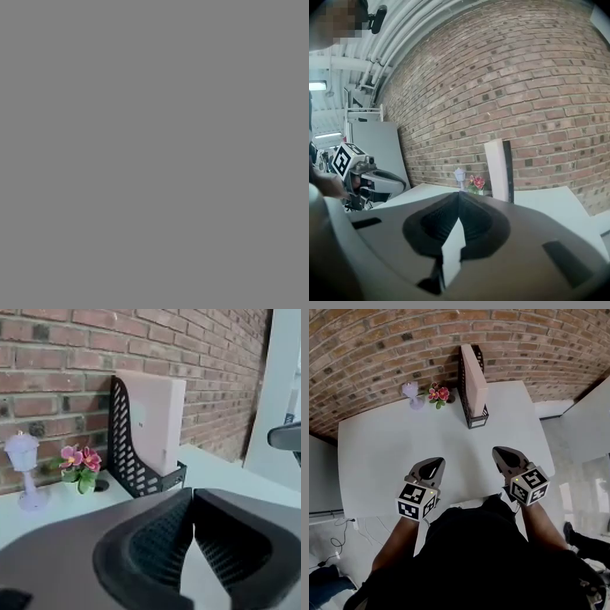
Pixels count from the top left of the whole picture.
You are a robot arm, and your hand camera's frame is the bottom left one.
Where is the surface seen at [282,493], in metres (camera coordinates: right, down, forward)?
(0.435, 0.144, 0.512)

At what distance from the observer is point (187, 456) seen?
2.403 feet

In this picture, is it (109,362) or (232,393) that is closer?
(109,362)

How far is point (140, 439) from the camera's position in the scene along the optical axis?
0.417m

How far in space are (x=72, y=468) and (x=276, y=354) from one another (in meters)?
1.446

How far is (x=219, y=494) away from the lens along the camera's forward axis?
0.103 metres

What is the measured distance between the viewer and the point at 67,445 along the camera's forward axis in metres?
0.499

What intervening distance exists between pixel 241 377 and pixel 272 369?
34.2cm

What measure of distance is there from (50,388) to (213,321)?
28.45 inches

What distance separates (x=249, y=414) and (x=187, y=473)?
41.17 inches

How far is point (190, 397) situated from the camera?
0.728 meters

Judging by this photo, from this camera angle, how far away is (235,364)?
2.786 feet

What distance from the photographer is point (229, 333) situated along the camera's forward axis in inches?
27.29

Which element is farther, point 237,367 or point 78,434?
point 237,367

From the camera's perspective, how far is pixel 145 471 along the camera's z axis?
428 millimetres

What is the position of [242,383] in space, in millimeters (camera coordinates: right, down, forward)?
(623, -497, 998)

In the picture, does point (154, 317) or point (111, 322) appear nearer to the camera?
point (111, 322)

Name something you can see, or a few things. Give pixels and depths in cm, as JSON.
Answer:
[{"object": "folder", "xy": [158, 417], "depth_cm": 35.2}]
